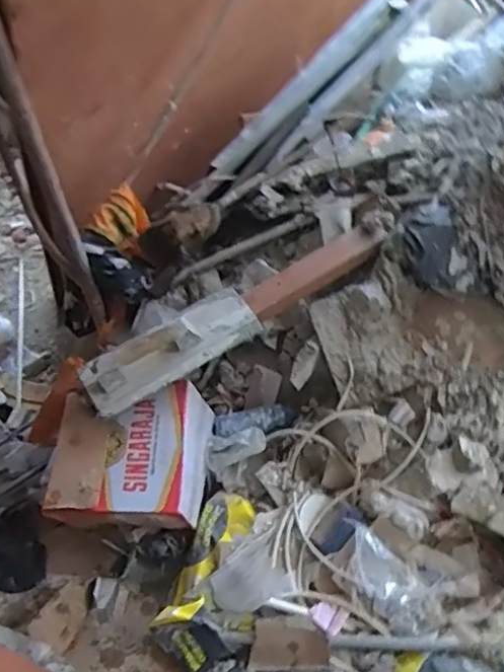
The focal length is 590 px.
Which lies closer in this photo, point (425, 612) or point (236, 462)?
point (425, 612)

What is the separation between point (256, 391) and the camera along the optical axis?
1.452 m

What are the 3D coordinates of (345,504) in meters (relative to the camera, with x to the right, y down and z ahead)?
(0.219, 0.399, 1.321)

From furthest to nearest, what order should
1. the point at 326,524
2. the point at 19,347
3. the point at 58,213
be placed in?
the point at 19,347, the point at 58,213, the point at 326,524

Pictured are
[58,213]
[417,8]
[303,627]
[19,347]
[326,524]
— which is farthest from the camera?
[19,347]

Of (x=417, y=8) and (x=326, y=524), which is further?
(x=417, y=8)

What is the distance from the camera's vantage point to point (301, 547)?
1.321m

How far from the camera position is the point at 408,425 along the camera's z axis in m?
1.342

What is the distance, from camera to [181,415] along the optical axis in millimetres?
1244

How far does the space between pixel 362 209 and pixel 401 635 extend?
0.997 meters

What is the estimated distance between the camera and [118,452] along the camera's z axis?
4.138 ft

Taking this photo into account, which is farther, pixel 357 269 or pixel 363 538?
pixel 357 269

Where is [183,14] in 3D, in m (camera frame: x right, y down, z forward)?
(-0.155, -0.743, 1.576)

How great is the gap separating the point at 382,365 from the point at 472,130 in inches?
24.77

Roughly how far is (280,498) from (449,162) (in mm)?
879

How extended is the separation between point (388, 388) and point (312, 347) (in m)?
0.205

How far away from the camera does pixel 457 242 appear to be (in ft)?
4.332

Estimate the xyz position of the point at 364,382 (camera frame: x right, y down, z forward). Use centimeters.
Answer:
(26.8, 11.9, 137.6)

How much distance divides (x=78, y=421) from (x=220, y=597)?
1.646 feet

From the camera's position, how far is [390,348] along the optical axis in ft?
4.522

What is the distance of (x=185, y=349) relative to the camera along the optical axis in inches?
51.45

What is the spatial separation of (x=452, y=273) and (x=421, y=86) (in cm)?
72.3

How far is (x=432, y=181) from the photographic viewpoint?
4.669 ft
